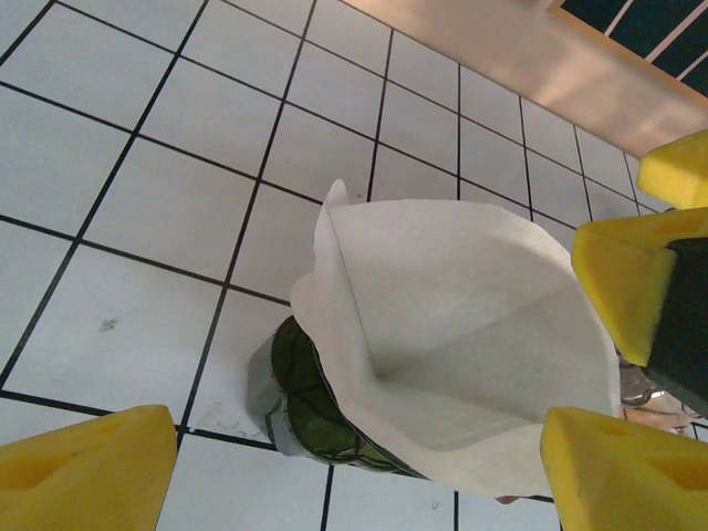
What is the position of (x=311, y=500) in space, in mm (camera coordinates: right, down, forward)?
(-26, 148, 277)

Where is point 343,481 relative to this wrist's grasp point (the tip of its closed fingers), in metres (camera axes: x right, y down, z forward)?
(-0.007, 0.108, 0.196)

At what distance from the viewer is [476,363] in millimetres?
172

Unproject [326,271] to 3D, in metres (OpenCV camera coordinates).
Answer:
(-0.007, 0.001, 0.127)

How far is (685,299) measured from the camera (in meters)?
0.09

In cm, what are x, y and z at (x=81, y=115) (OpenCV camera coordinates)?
(-20.2, -11.4, 32.3)

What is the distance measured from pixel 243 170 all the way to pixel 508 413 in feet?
0.93

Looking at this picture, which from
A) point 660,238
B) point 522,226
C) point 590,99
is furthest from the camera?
point 590,99

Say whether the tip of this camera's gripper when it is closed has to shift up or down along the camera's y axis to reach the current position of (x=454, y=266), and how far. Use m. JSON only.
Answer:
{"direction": "up", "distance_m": 0.035}

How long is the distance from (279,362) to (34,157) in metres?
0.24

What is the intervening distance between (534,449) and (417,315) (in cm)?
6.0

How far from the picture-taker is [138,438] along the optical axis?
0.261ft

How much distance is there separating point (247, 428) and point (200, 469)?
35 mm

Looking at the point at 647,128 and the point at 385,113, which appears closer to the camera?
the point at 385,113

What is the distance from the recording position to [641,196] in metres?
0.62

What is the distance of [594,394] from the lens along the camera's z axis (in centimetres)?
14.9

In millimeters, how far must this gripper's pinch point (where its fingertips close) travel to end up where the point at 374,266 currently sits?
66

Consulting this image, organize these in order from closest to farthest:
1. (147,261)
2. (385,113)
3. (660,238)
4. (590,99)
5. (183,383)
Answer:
(660,238) < (183,383) < (147,261) < (385,113) < (590,99)

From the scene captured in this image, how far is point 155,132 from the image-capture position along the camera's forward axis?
1.127ft

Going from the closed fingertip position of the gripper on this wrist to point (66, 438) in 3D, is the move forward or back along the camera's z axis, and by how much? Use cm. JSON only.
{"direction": "back", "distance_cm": 1.9}

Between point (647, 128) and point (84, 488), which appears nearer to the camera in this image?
point (84, 488)

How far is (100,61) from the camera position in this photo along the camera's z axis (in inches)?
13.77

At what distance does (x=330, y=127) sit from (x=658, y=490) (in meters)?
0.41

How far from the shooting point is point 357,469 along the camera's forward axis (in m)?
0.30

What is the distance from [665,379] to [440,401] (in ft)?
0.27

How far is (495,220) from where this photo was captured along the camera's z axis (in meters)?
0.14

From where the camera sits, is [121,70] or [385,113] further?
[385,113]
